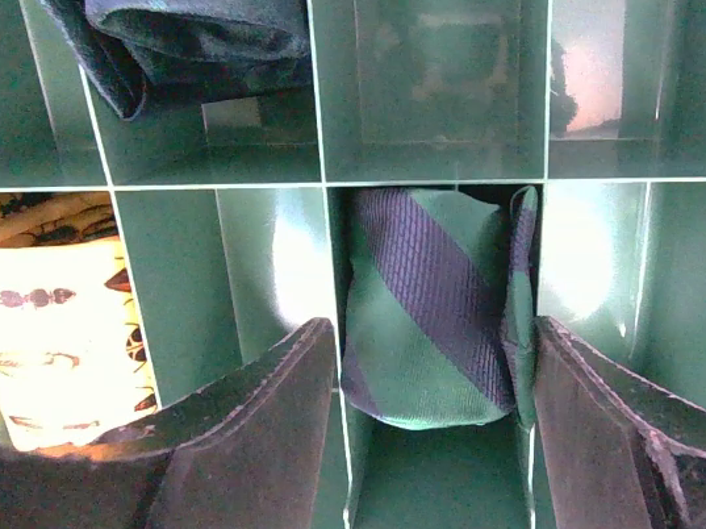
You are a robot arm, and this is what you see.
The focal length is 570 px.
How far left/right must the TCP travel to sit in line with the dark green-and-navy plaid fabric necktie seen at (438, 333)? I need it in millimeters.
Right by 2 mm
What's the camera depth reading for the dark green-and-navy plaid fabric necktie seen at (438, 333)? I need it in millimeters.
151 mm
